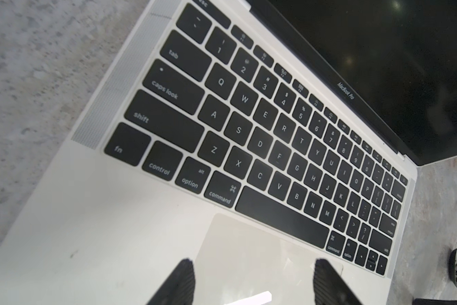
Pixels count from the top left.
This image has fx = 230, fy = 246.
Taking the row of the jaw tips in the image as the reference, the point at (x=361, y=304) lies below it.
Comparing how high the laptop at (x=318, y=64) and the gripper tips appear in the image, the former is higher.
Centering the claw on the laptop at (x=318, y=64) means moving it 2.0 inches right and 2.1 inches up.
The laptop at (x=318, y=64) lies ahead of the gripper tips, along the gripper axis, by 4.9 inches.
